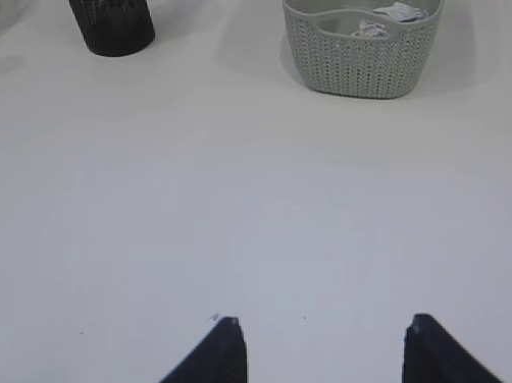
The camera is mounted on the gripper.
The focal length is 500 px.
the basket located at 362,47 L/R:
Right
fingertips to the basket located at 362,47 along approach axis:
39.6 cm
